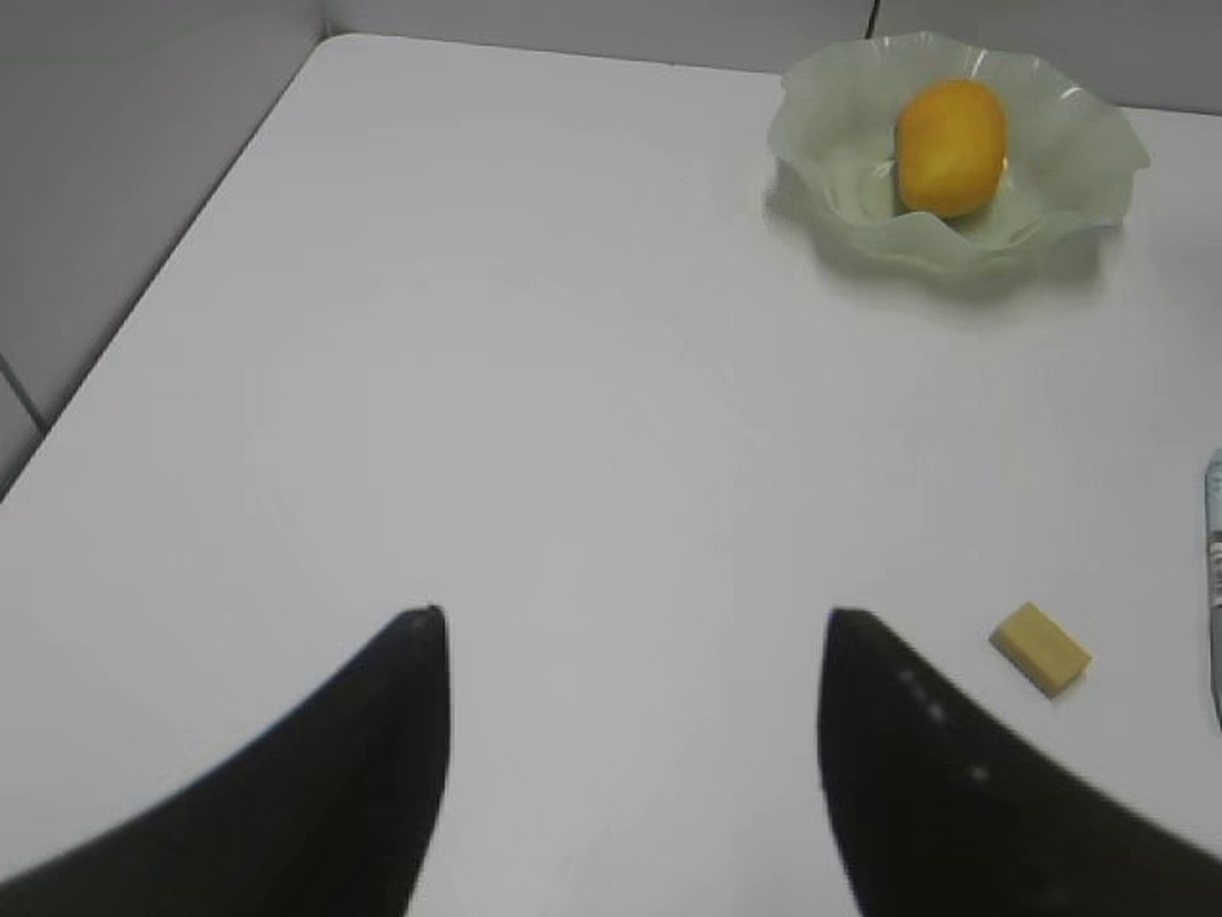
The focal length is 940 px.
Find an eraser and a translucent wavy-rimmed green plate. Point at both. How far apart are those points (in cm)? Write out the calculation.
Eraser: pixel (1028, 639), depth ≈ 38.0 cm
Translucent wavy-rimmed green plate: pixel (1075, 153), depth ≈ 56.9 cm
Difference in the image plane ≈ 27.3 cm
Depth difference = 56.9 − 38.0 = 18.9 cm
Total distance = √(difference in the image plane² + depth difference²) = √(27.3² + 18.9²) = 33.2 cm
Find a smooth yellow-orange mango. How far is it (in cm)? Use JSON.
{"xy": [951, 125], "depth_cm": 55.1}
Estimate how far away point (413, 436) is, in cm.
45.3
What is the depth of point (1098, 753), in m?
0.360
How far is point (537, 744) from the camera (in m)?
0.356
